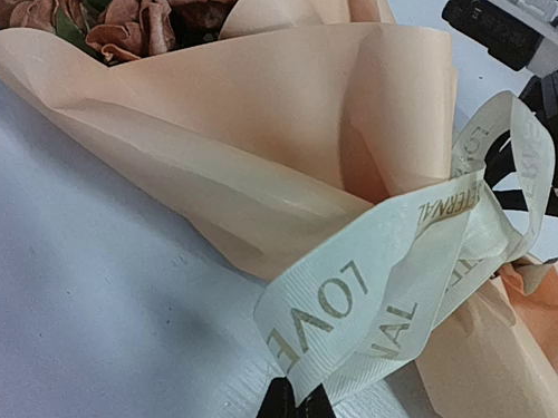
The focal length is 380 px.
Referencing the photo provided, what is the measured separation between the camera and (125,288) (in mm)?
167

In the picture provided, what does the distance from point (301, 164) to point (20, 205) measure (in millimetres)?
145

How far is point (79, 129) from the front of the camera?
4.48 inches

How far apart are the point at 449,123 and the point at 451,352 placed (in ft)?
0.31

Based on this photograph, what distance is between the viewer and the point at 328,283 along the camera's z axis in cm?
9.2

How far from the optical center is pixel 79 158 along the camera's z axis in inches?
7.28

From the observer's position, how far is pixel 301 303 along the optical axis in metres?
0.09

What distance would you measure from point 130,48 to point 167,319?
4.84 inches

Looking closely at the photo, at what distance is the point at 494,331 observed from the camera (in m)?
0.13

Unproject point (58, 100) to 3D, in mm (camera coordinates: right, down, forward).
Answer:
(-77, -36, 113)

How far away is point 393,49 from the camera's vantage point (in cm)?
12.4

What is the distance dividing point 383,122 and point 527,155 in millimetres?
67

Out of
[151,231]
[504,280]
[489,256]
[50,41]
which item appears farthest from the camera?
[151,231]

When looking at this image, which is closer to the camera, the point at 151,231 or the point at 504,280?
the point at 504,280

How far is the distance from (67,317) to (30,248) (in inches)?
1.56

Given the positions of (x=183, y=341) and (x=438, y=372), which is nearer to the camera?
(x=438, y=372)

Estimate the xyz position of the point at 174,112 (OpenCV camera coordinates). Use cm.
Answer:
(-4.3, -3.9, 14.8)

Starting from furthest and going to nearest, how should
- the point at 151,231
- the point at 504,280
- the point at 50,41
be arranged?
1. the point at 151,231
2. the point at 504,280
3. the point at 50,41

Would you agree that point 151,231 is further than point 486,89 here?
No

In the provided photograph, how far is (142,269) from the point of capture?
172 millimetres

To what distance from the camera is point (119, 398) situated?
0.15 m

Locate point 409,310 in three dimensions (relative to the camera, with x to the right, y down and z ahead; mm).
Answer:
(39, 31, 108)

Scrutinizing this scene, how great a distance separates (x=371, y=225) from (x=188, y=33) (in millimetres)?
132
